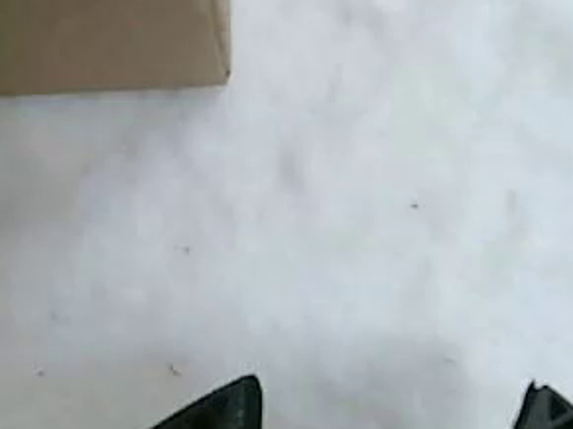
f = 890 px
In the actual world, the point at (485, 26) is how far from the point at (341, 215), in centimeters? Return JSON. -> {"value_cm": 4.9}
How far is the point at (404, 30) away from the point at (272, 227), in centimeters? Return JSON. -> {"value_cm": 4.8}
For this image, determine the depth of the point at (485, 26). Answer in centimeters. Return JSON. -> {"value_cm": 18.4}
